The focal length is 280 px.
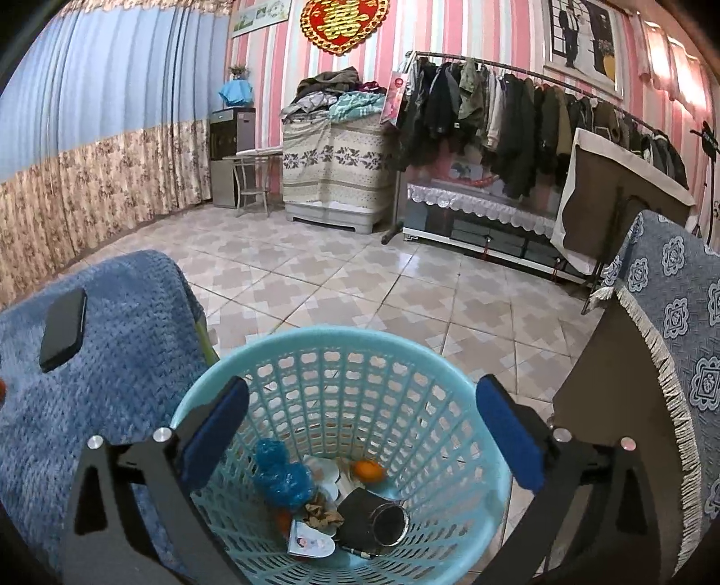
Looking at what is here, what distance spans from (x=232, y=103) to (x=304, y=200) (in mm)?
1401

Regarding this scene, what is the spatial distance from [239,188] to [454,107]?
1988 mm

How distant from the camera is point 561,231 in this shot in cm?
121.0

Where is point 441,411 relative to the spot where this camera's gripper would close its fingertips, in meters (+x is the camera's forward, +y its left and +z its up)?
(0.111, -0.075, -0.073)

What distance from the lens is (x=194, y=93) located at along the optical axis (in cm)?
181.5

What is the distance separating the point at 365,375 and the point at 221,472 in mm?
176

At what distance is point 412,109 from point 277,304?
1303 millimetres

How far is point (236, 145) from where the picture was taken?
2150 millimetres

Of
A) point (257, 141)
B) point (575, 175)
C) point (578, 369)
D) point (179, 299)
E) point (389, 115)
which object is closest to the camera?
point (179, 299)

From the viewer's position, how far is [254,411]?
9.86 inches

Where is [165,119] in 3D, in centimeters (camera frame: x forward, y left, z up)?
(169.5, 183.1, 164.7)

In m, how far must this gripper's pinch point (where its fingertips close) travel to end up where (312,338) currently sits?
0.138

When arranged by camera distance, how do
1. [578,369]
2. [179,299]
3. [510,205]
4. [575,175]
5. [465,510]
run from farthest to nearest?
[510,205] > [575,175] > [578,369] > [179,299] > [465,510]

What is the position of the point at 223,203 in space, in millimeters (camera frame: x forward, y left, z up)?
(2472, 1410, 946)

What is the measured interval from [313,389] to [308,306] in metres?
0.887

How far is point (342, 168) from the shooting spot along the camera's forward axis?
1.719m

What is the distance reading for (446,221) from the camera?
173.4 centimetres

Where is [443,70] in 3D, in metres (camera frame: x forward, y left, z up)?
(1.181, -0.482, 1.328)

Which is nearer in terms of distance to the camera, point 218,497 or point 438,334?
point 218,497

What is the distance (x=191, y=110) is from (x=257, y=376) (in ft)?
9.735

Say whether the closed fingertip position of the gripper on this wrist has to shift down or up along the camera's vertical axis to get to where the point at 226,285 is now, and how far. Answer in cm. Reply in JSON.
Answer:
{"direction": "up", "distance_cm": 8.9}

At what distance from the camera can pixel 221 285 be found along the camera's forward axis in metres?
1.243

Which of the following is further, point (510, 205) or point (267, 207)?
point (267, 207)

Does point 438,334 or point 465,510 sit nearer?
point 465,510

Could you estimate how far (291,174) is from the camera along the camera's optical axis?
187.0 centimetres

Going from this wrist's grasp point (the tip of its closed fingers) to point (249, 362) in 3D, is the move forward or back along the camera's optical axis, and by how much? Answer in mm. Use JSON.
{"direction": "forward", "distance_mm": 99}

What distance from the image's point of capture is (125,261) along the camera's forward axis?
0.340m
